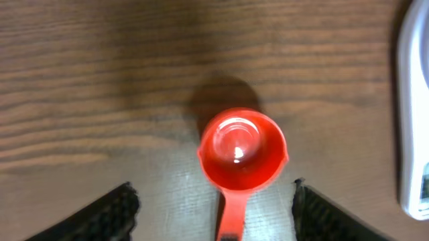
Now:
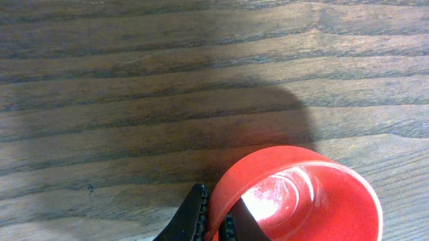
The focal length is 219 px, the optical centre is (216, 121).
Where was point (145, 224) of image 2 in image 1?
[180, 144]
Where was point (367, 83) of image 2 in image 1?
[303, 71]
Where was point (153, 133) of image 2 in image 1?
[186, 95]
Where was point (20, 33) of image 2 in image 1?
[132, 48]
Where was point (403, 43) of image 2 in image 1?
[324, 49]
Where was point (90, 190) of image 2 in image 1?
[155, 122]
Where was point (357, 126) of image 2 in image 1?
[300, 96]
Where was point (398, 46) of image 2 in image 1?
[320, 50]
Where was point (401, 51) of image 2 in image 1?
[323, 53]
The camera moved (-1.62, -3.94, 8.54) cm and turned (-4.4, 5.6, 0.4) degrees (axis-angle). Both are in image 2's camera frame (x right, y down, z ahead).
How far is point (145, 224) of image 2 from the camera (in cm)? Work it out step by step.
Match in image 1: (180, 144)
Lens distortion: small
With the camera's turn undone = (180, 144) rotated by (4.4, -5.6, -0.4) degrees = (158, 128)
Disparity in y = 128 - 224 = -96 px
Pixels from centre = 128 - 121 = 7 px
Depth = (focal length * move down - pixels from centre * move ahead) / disparity = (219 * (-3.94) - 7 * 8.54) / (-96) = (-862.86 - 59.78) / (-96) = -922.64 / (-96) = 9.6 cm
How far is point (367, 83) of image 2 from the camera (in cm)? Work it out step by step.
Match in image 1: (303, 71)
Lens distortion: small
With the camera's turn undone = (303, 71) rotated by (4.4, -5.6, -0.4) degrees = (280, 54)
Disparity in x = 280 - 367 = -87 px
Pixels from centre = 280 - 216 = 64 px
Depth = (focal length * move right - pixels from centre * move ahead) / disparity = (219 * (-1.62) - 64 * 8.54) / (-87) = (-354.78 - 546.56) / (-87) = -901.34 / (-87) = 10.4 cm
